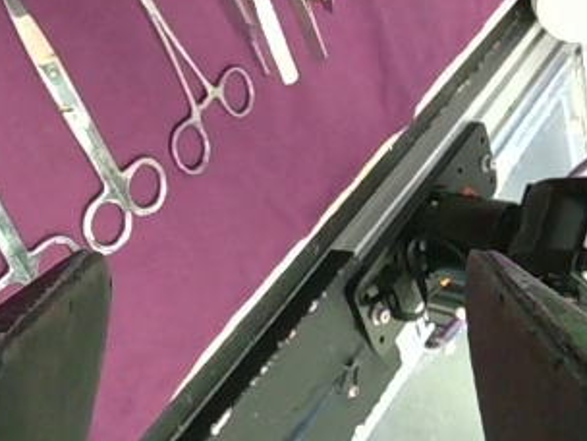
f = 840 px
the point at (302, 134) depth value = 48.7 cm
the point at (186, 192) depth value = 42.3 cm
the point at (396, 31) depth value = 54.9 cm
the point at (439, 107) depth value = 62.1 cm
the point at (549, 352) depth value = 10.0 cm
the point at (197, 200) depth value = 43.1 cm
